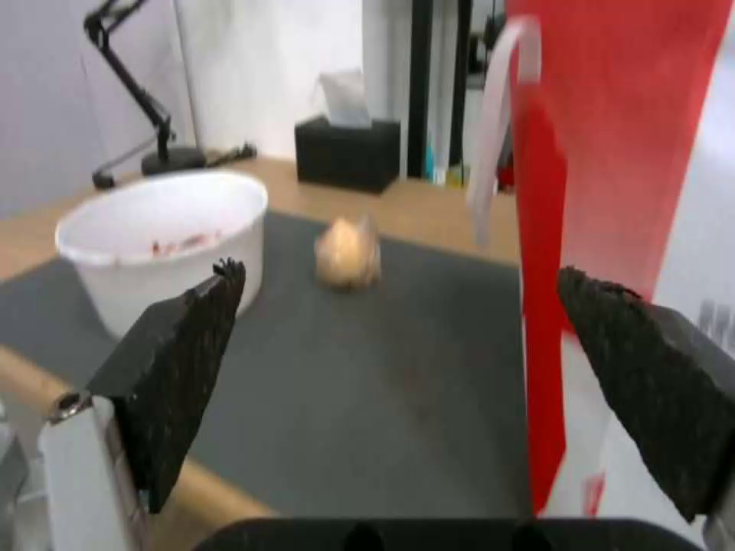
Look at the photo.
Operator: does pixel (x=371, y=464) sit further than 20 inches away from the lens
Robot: No
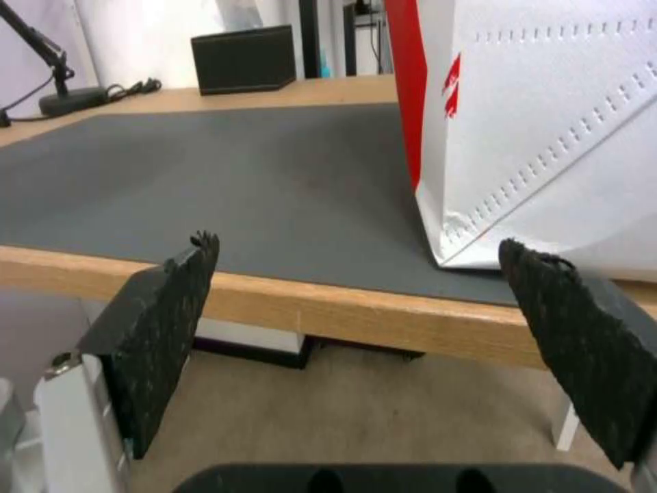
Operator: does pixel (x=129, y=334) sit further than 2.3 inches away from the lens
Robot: Yes
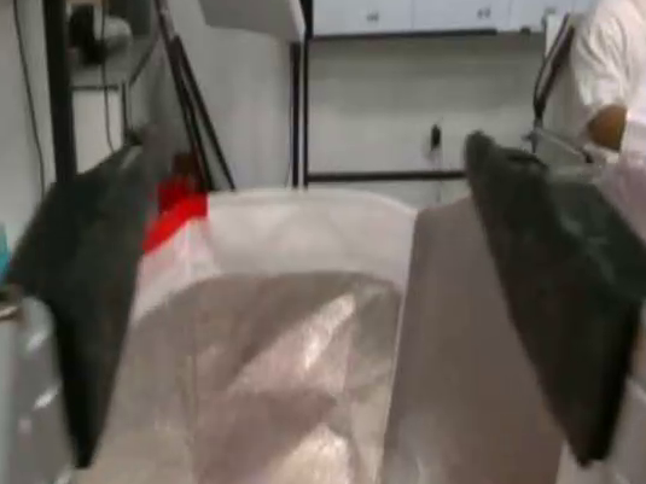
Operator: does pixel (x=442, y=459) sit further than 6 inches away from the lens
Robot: Yes
